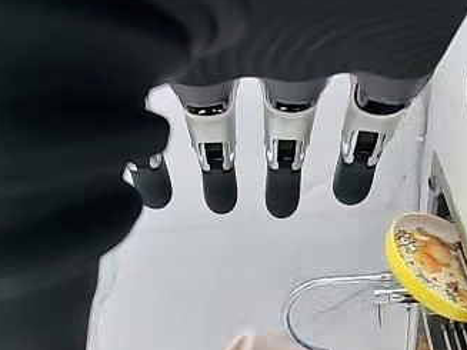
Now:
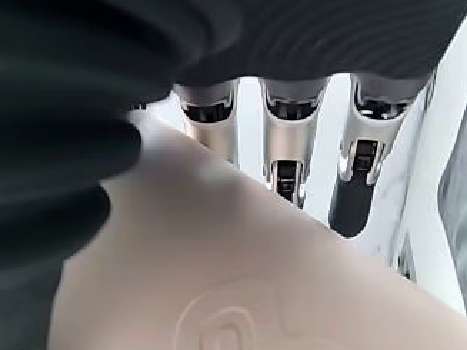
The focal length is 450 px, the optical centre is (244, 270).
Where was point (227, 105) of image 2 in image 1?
on the gripper
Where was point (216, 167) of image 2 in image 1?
moved
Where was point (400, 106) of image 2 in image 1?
on the gripper
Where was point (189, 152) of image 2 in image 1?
moved
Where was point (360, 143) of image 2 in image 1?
on the gripper
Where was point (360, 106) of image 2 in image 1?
on the gripper
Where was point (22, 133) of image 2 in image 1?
on the gripper
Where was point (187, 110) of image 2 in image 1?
on the gripper
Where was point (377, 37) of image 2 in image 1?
on the gripper
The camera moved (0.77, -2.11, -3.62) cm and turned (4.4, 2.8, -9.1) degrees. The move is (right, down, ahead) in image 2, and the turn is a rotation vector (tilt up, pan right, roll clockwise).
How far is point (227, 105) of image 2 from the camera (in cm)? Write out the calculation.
In image 1: it moves with the camera, so can't triangulate
Depth by eye ≈ 13.0 cm
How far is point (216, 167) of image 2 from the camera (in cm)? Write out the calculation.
In image 1: it moved, so can't triangulate
Depth by eye ≈ 10.7 cm
